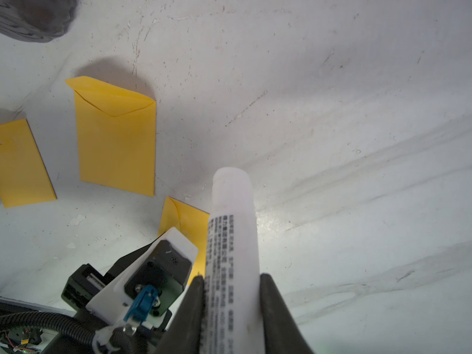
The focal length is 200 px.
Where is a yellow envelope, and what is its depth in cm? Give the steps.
Position in the image: (114, 111)
Edge pixels: (109, 186), (111, 84)
Size in pixels = sqrt((111 - 109)**2 + (186 - 84)**2) = 102 px
Physical size ~ 12.1 cm
Depth = focal length * physical size / size in pixels = 200 * 12.1 / 102 = 23.7 cm
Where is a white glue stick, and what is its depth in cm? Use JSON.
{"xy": [232, 320], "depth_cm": 6.8}
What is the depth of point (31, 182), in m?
0.293
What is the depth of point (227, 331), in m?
0.066
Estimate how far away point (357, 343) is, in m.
0.253
